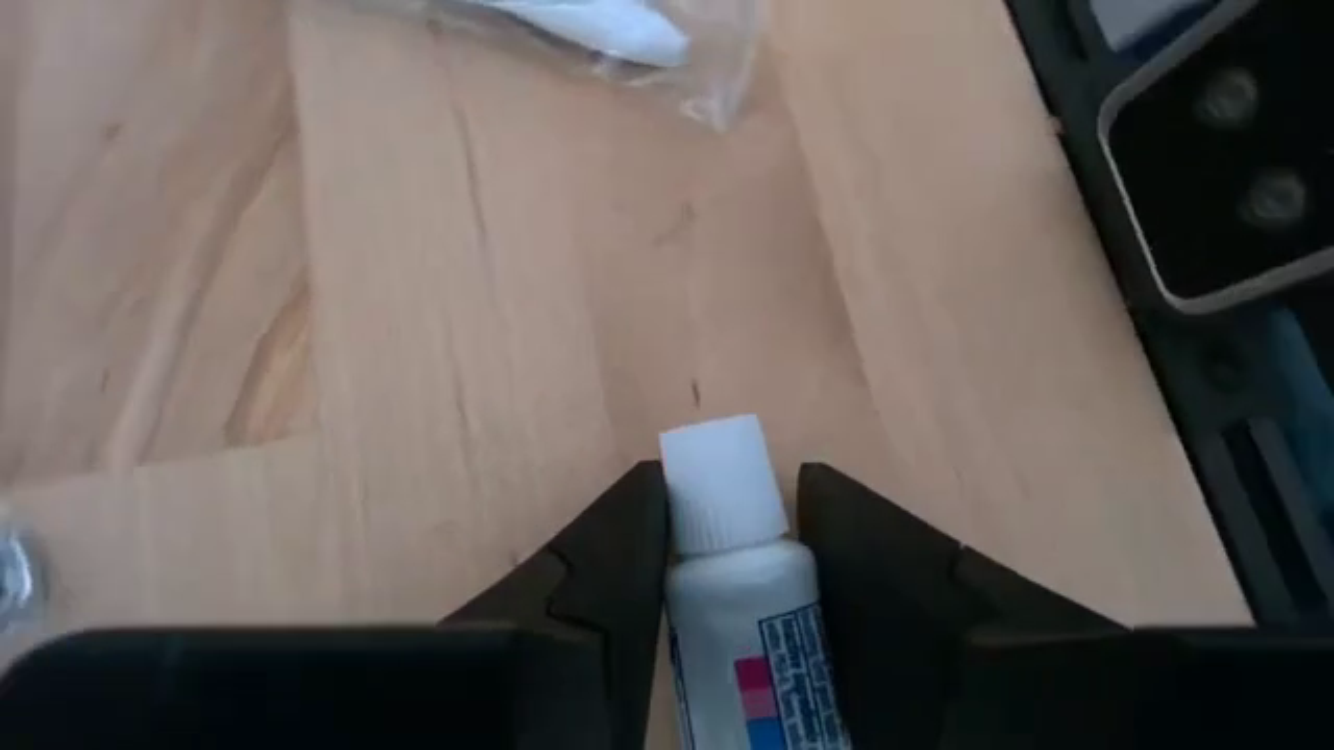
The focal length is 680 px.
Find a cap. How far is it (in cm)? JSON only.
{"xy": [713, 463], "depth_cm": 8.6}
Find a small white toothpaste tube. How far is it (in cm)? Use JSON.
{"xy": [740, 628], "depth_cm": 7.9}
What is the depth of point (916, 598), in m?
0.065
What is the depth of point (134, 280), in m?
0.106
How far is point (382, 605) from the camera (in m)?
0.097
